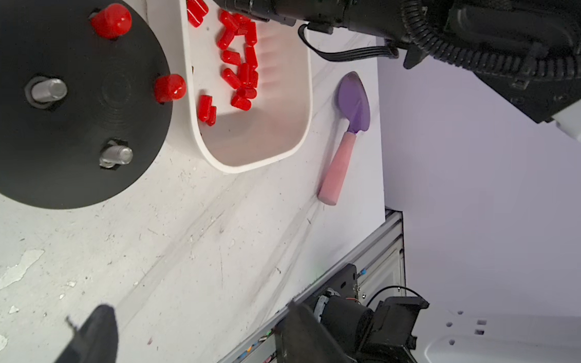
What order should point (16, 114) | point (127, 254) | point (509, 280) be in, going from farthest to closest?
point (509, 280) → point (127, 254) → point (16, 114)

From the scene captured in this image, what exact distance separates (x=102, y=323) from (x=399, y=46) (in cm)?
23.9

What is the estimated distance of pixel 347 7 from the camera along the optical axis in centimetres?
23.3

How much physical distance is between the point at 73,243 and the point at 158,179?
86 mm

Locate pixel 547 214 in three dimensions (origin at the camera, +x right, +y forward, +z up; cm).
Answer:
(38.5, 66.4, -4.0)

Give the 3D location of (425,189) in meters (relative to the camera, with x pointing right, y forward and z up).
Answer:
(0.245, 0.753, -0.008)

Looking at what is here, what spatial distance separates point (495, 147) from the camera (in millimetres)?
668

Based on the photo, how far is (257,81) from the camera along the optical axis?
378mm

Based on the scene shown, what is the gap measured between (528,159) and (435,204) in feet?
0.520

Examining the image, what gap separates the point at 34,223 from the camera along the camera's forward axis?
215mm

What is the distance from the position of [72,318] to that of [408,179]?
0.654 metres

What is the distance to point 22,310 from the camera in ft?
0.713

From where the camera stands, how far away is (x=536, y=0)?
19.5cm

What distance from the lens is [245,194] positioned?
39.7cm

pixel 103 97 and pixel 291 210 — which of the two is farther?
pixel 291 210

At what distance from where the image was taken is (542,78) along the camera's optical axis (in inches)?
7.98

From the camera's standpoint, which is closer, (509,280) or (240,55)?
(240,55)

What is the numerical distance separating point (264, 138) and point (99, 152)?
0.230 meters

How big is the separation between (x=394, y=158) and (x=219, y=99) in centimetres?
50.2

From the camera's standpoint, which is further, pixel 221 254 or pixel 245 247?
pixel 245 247

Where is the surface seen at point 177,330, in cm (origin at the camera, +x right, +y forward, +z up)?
(-11.0, 33.7, -13.4)

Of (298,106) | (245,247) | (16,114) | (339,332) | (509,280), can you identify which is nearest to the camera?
(16,114)

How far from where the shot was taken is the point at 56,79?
0.391 feet
